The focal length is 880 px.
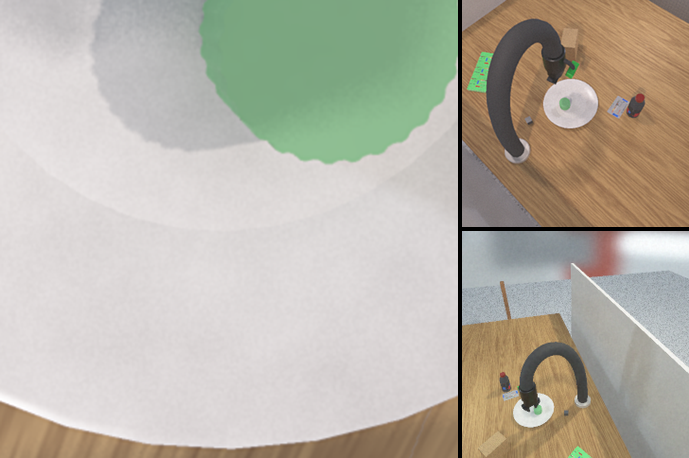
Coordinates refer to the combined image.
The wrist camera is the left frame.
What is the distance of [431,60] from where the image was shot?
0.534 ft

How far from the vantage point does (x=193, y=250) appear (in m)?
0.196

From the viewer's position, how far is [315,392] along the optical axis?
0.651ft

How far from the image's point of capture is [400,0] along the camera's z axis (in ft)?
0.521

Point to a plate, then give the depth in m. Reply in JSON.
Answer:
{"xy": [122, 191], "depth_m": 0.191}

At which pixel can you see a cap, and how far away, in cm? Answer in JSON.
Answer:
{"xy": [332, 36], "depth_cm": 15.9}

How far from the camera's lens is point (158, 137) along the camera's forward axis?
189 millimetres

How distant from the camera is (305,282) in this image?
0.199 metres
